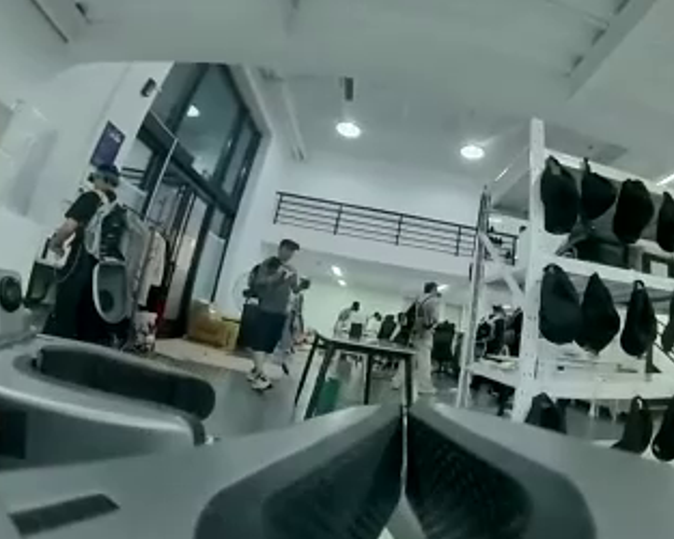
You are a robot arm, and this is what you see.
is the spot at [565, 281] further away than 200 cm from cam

no

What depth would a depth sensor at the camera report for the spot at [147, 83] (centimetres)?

Relative to the camera, the spot at [147, 83] sits at a depth of 314 cm.

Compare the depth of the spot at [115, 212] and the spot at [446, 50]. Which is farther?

Depth comparison of the spot at [115, 212] and the spot at [446, 50]: the farther is the spot at [115, 212].

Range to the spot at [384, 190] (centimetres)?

The spot at [384, 190] is at a depth of 641 cm.

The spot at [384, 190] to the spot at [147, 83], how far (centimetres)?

The spot at [384, 190] and the spot at [147, 83] sit about 453 cm from each other.

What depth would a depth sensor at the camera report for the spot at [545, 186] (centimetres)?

The range from the camera to the spot at [545, 186] is 96 cm.

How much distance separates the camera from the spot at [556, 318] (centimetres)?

Relative to the camera, the spot at [556, 318] sits at a depth of 85 cm.

